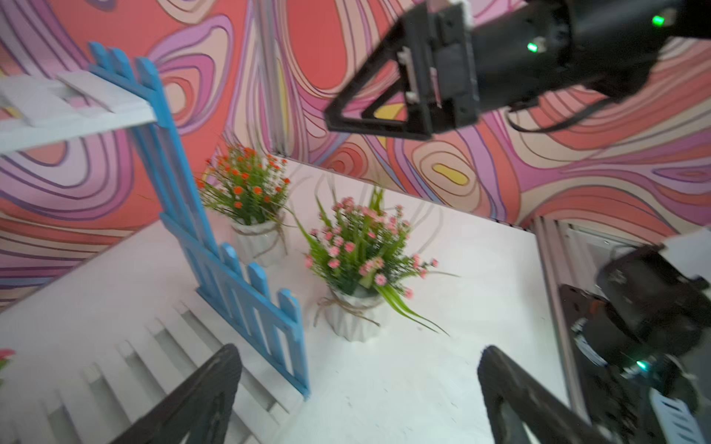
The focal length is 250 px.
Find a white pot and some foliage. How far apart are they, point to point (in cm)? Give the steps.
White pot: at (356, 329), depth ≈ 31.8 cm
Foliage: at (243, 188), depth ≈ 34.9 cm
Offset across the image ≈ 23.4 cm
Depth offset = 34.9 - 31.8 = 3.1 cm
Total distance = √(offset across the image² + depth offset²) = √(23.4² + 3.1²) = 23.6 cm
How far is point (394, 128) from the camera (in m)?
0.166
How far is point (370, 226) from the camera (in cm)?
26.1
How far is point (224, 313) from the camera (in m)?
0.328
